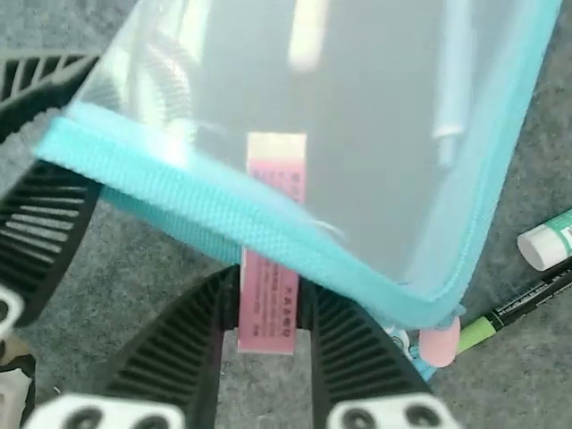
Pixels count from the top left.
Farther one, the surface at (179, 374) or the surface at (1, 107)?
Farther: the surface at (1, 107)
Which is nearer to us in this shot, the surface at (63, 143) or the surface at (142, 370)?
The surface at (142, 370) is the nearer one.
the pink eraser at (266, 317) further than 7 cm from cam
Yep.
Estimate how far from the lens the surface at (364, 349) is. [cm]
I'd say 9.5 cm.
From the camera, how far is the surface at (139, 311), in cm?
That's 21.5 cm.
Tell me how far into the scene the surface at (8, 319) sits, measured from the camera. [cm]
Estimated at 10.4 cm.
